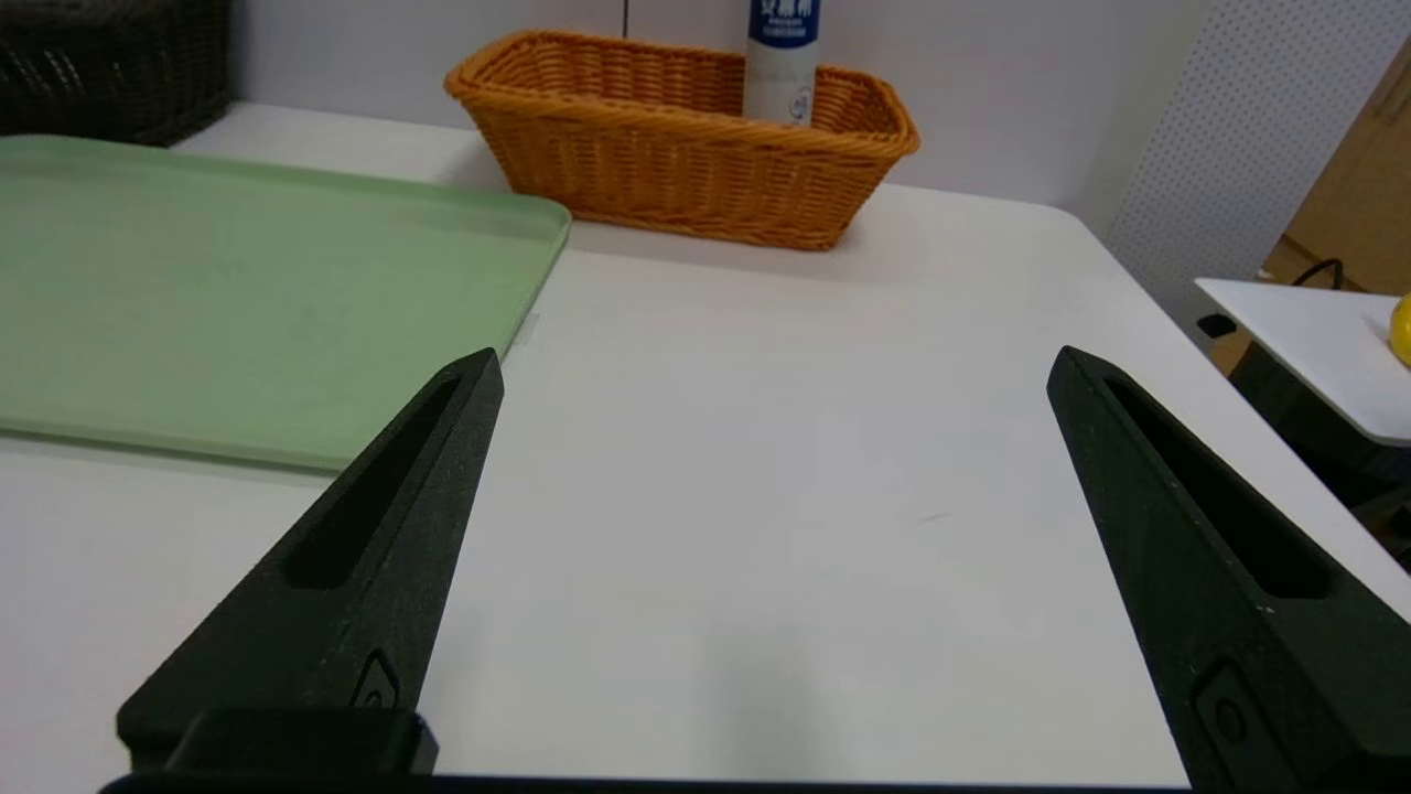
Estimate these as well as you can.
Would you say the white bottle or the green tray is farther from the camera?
The farther one is the white bottle.
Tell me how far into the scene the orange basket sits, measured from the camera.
Roughly 426 mm.
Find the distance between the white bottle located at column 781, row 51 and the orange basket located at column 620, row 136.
Roughly 133 mm in a straight line.
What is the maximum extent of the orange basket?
My estimate is 254 mm.
